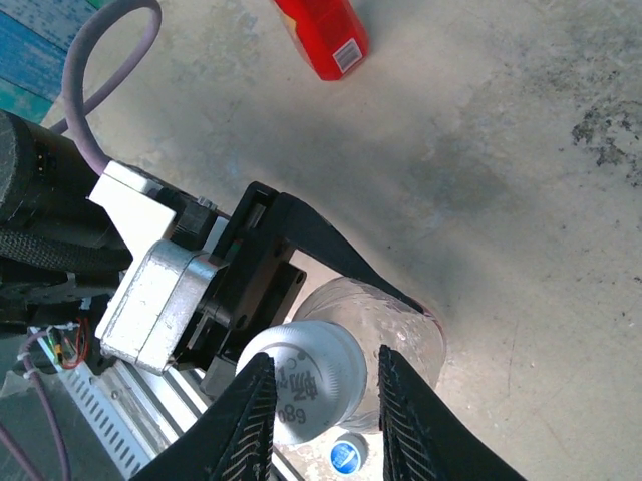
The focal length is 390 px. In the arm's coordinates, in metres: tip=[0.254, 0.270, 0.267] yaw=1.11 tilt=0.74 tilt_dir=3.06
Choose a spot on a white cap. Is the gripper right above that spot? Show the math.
White cap: pixel (301, 386)
Going straight down, the gripper lands at: (337, 367)
Gap right in the image ≈ -0.009 m
Gap up in the image ≈ -0.004 m
Image right, in the arm's axes = (cos(yaw), sin(yaw)) = (cos(1.11), sin(1.11)) = (0.445, 0.896)
Image up, in the arm's axes = (-sin(yaw), cos(yaw)) = (-0.896, 0.445)
Move = gap right × image right + gap up × image up = -0.009 × (0.445, 0.896) + (-0.004) × (-0.896, 0.445) = (0.000, -0.010) m
Target = tip + move = (0.254, 0.270) + (0.000, -0.010) = (0.254, 0.260) m
Length of the move = √(0.000² + (-0.010)²) = 0.010 m
Lined up (within 0.02 m)? 0.010 < 0.02, so yes
